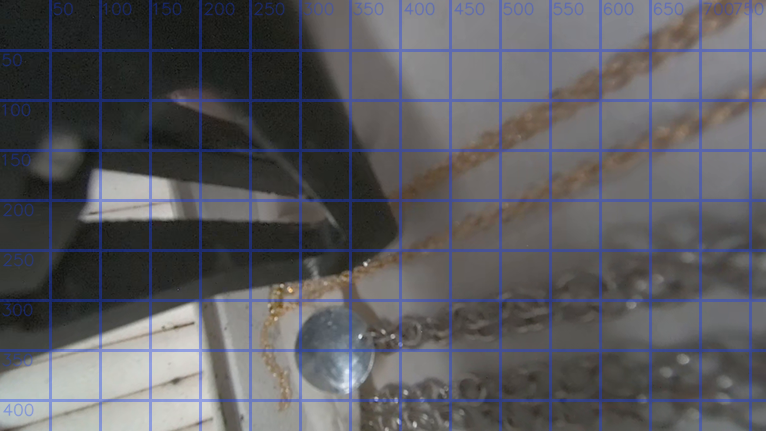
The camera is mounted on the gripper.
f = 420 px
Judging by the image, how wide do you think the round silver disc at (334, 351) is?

0.7 inches

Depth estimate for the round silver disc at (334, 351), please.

3.8 inches

